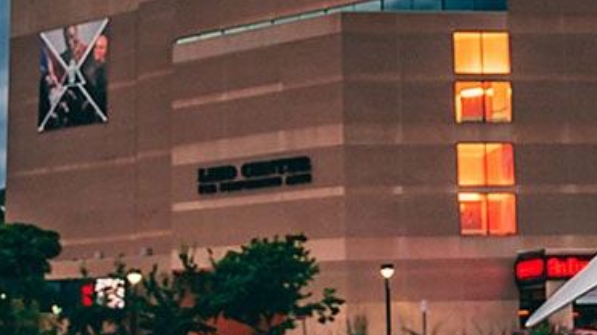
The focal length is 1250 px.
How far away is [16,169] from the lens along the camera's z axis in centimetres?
7973

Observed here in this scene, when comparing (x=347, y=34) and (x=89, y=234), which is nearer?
(x=347, y=34)

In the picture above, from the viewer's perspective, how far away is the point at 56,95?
78.5 meters

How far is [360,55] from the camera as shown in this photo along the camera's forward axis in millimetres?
61530

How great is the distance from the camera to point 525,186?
60.3 metres

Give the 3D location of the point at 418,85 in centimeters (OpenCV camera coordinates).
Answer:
(588, -403, 6149)

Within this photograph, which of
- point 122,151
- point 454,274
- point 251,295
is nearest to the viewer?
point 251,295

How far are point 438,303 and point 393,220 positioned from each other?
4.51 metres

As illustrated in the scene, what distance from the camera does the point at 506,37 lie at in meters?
61.4

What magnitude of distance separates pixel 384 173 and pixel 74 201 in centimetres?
2396

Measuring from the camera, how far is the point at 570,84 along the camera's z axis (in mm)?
60720

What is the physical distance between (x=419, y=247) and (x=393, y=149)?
193 inches

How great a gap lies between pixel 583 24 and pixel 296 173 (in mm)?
15876

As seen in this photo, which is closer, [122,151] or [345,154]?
[345,154]

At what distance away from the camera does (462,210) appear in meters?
61.2

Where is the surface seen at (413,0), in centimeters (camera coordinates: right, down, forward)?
(581, -845, 6320)

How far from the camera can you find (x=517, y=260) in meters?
60.0

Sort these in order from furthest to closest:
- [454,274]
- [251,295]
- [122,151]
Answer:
[122,151] → [454,274] → [251,295]

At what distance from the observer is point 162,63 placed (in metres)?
72.6

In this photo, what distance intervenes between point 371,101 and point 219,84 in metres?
9.92

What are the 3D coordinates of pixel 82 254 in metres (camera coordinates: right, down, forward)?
(-13.11, 5.26, 75.96)

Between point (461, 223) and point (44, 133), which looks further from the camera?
point (44, 133)

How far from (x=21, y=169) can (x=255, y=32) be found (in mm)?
21835
